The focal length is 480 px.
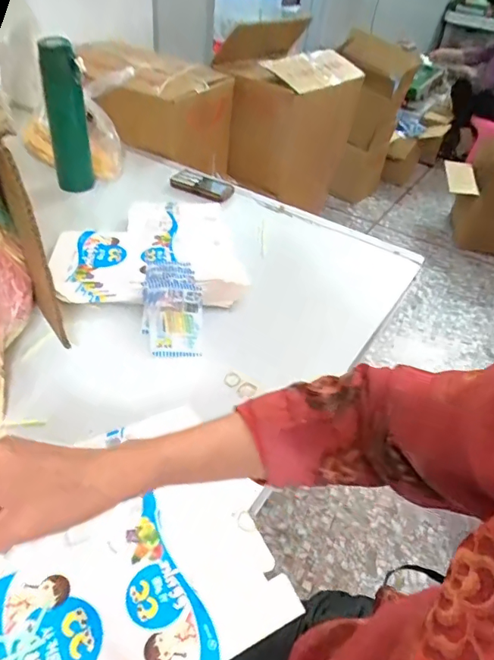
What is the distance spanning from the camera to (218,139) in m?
1.32

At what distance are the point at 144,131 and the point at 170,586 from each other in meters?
0.99

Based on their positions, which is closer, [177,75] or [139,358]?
[139,358]

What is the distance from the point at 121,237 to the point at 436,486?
608 mm

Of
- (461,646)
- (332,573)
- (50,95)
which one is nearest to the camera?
(461,646)

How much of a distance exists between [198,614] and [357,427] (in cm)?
20.3

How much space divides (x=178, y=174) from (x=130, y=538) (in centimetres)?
75.1

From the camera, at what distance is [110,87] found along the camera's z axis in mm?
1043

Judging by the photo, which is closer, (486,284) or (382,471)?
(382,471)

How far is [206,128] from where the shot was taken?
1.27 meters

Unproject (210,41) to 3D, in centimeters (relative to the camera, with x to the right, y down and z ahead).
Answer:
(-12.1, -94.6, 157.0)

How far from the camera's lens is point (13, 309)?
548 millimetres

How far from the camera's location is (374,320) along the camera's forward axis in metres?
0.99

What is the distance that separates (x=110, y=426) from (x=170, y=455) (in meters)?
0.21

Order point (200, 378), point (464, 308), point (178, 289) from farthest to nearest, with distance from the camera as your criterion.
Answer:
point (464, 308), point (178, 289), point (200, 378)

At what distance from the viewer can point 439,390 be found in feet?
1.07

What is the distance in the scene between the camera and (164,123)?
3.603 feet

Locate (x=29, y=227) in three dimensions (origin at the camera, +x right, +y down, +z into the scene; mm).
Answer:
(-208, -98, 458)

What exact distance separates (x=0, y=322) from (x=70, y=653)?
0.34 m

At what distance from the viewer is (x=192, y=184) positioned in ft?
3.17

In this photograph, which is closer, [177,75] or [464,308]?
[177,75]

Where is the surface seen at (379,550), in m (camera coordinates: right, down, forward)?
(0.305, 0.508, 1.105)

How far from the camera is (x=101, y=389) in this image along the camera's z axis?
21.21 inches
